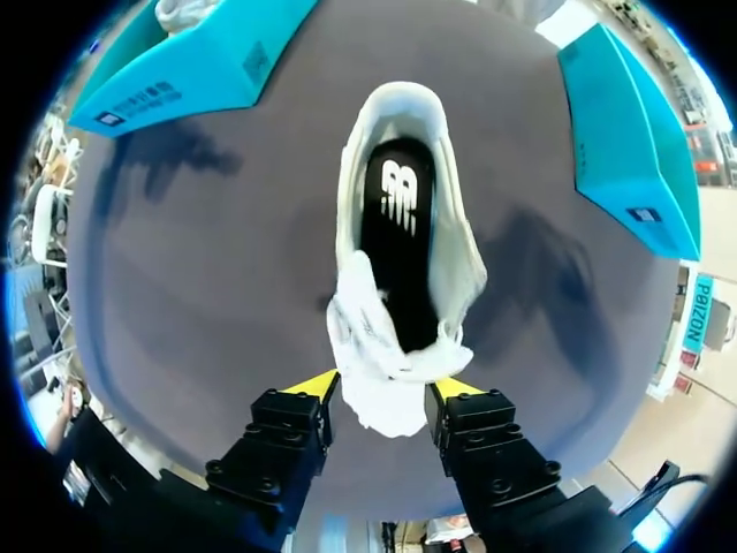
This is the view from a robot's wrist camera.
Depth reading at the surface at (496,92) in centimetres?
20.6 centimeters
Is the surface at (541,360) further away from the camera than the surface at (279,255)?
yep
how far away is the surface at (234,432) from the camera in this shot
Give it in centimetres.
24.9 centimeters
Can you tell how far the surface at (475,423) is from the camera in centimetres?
7.3 centimeters
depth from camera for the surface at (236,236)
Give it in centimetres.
21.3 centimeters
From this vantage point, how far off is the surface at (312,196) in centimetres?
21.4 centimeters
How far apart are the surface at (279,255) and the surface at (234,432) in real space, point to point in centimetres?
26.9 centimeters
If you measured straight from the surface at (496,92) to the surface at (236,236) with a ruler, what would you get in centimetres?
34.6 centimeters
